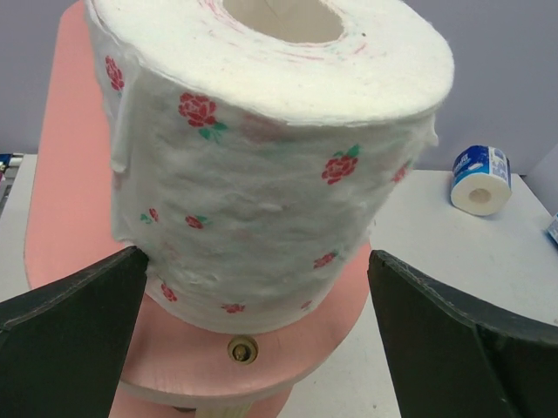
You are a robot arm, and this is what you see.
[request] how far is the point at <27, 311> from the point at <39, 35> in real life
(Unit: inches) Return JSON.
[reply] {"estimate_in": 23.6}
[request] how far is the point at <468, 78> from the point at <196, 145> in real life
(Unit: inches) Return JSON.
[reply] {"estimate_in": 30.2}
[request] how far is the point at <423, 310> from the point at <127, 193> in real life
(Unit: inches) Return JSON.
[reply] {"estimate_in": 3.6}
[request] Is the point at <27, 311> nearer to the camera than the point at <468, 78>, or the other way round? Return JSON.
[reply] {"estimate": "point at <27, 311>"}
[request] The point at <414, 250> and the point at <423, 310>: which one is nearer to the camera? Return JSON.
[reply] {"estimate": "point at <423, 310>"}
[request] Which is further into the scene, the point at <196, 145> or the point at <39, 35>? Return JSON.
[reply] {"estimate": "point at <39, 35>"}
[request] depth from camera for the point at <127, 193>
(Unit: inches) Return JSON.
[reply] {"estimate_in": 4.6}
